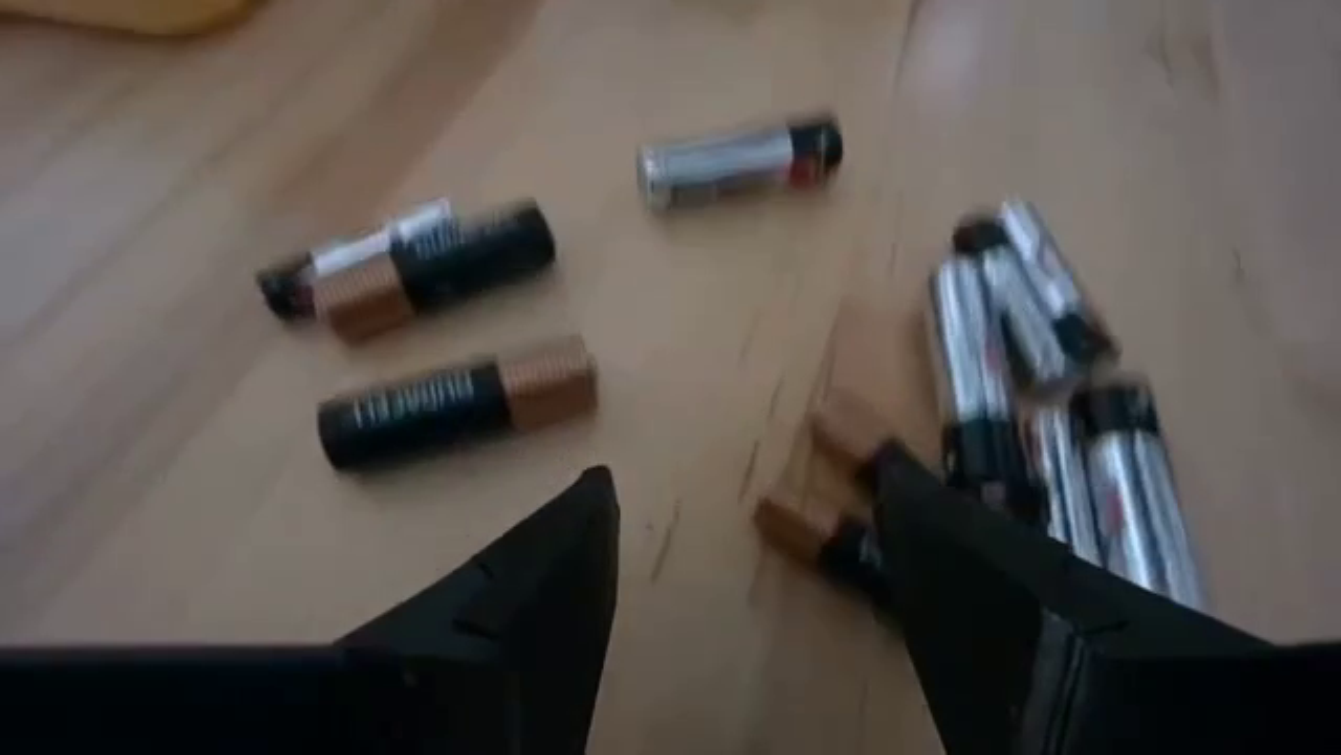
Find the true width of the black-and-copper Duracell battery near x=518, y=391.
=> Around 1.4 cm across.
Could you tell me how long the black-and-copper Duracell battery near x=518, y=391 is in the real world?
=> Roughly 4.8 cm.
